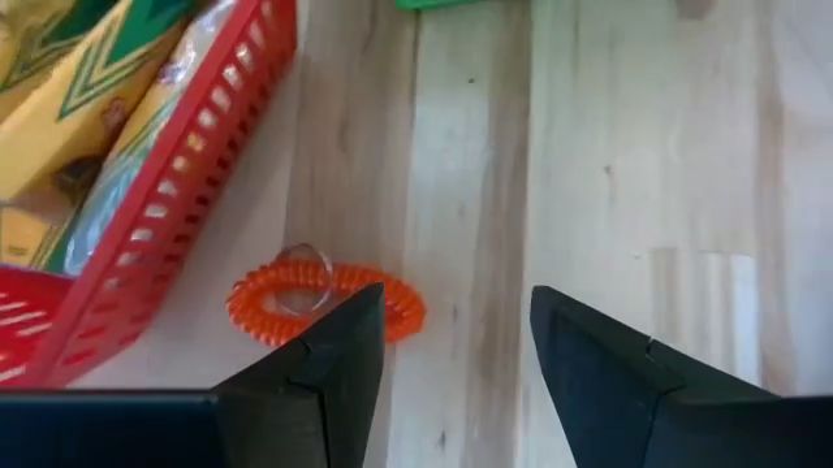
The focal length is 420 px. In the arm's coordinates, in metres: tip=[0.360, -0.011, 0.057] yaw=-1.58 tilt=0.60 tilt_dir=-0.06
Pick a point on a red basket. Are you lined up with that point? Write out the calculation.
Red basket: at (171, 196)
Spot straight below the gripper: (443, 319)
Error right in the image ≈ -0.078 m
Error up in the image ≈ 0.031 m
Image right, in the arm's axes = (cos(yaw), sin(yaw)) = (cos(-1.58), sin(-1.58)) = (-0.009, -1.000)
Image up, in the arm's axes = (-sin(yaw), cos(yaw)) = (1.000, -0.009)
Move = error right × image right + error up × image up = -0.078 × (-0.009, -1.000) + 0.031 × (1.000, -0.009) = (0.032, 0.078) m
New position = tip + move = (0.360, -0.011) + (0.032, 0.078) = (0.392, 0.067) m
Distance to move = √(0.032² + 0.078²) = 0.084 m
Lined up (within 0.02 m)? 0.084 ≥ 0.02, so no
